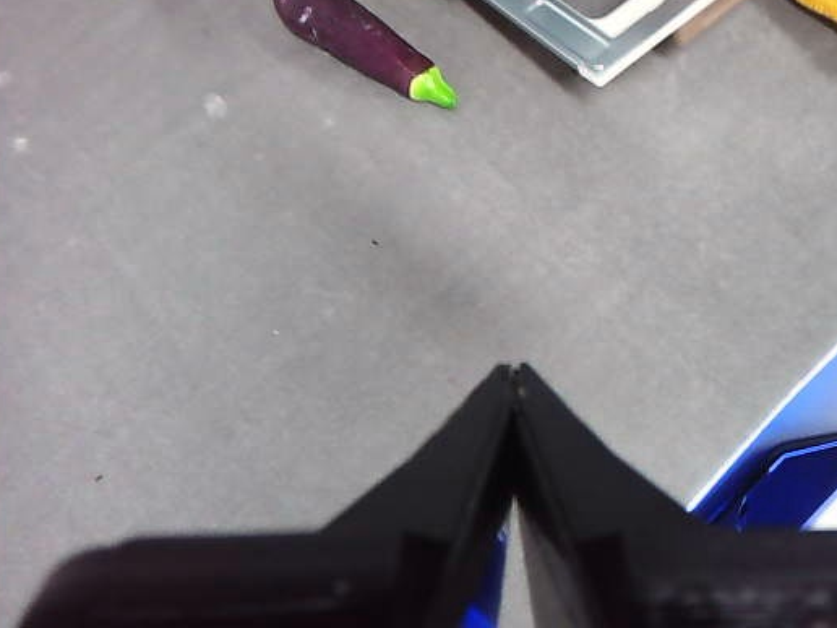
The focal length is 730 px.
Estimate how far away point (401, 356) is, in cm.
46.6
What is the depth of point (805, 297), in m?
0.457
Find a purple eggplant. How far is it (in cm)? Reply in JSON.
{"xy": [317, 10], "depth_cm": 53.3}
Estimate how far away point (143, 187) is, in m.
0.532
